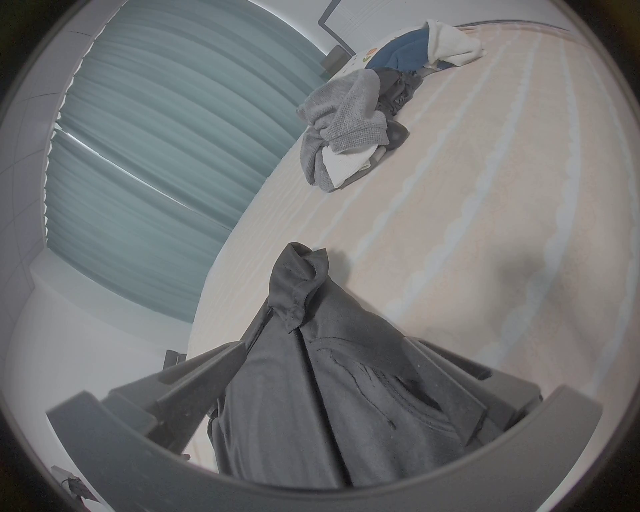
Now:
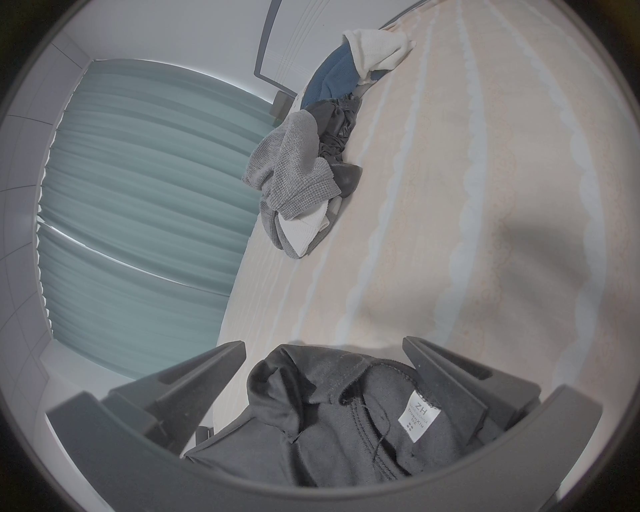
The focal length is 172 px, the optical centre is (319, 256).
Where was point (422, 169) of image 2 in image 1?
[458, 144]
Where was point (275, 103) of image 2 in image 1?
[329, 55]
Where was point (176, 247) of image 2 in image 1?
[192, 171]
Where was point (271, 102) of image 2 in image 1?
[325, 54]
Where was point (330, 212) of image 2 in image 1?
[373, 157]
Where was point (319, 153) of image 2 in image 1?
[376, 109]
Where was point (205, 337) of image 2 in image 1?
[199, 268]
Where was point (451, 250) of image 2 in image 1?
[466, 196]
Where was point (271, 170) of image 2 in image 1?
[333, 107]
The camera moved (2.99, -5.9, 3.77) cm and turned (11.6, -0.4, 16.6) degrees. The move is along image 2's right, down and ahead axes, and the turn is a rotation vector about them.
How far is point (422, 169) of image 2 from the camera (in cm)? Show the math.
In image 1: (458, 144)
Lens distortion: too large to triangulate
Depth ≈ 12.6 cm
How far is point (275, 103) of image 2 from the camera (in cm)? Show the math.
In image 1: (329, 55)
Lens distortion: too large to triangulate
Depth ≈ 104.0 cm
